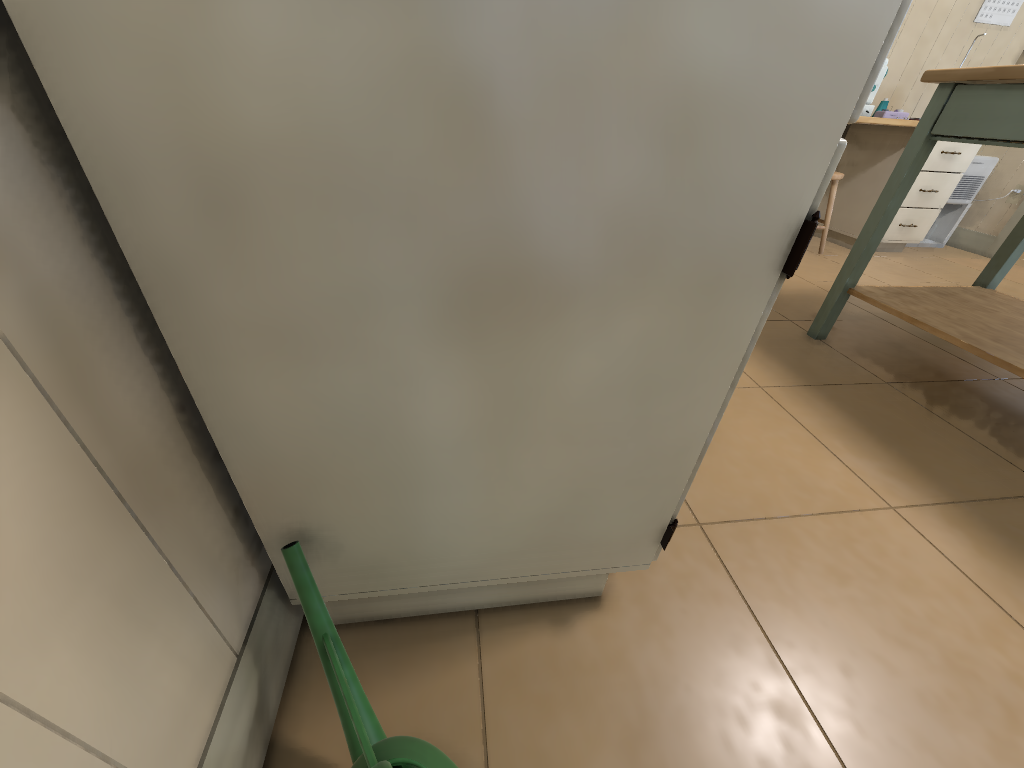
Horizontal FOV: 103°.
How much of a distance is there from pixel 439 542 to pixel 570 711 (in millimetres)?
312

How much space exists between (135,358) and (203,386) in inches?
2.06

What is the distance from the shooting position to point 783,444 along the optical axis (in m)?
1.089

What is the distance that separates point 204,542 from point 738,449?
1112mm

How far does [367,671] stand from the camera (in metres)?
0.606

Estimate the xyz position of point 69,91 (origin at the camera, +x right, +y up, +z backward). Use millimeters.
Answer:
(-269, 177, -247)

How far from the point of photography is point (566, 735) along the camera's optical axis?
21.97 inches

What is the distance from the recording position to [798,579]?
2.526 ft

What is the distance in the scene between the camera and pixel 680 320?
401mm

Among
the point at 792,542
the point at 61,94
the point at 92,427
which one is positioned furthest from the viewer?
the point at 792,542

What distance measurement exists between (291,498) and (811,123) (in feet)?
1.992

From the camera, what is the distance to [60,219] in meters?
0.283

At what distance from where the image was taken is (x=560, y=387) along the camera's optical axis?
42.9cm

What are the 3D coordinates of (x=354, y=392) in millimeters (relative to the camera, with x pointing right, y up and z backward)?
(-154, -8, -397)

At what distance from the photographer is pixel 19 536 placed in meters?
0.251

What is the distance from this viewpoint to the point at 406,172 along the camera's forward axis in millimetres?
296

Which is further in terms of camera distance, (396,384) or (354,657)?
(354,657)

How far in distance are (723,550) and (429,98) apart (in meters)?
0.889

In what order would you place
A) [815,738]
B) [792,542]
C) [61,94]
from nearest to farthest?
1. [61,94]
2. [815,738]
3. [792,542]

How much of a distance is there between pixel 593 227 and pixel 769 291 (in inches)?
7.72

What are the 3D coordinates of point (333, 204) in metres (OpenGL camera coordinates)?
(-0.132, 0.133, -0.301)

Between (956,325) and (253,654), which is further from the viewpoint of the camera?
(956,325)

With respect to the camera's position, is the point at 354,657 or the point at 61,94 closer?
the point at 61,94
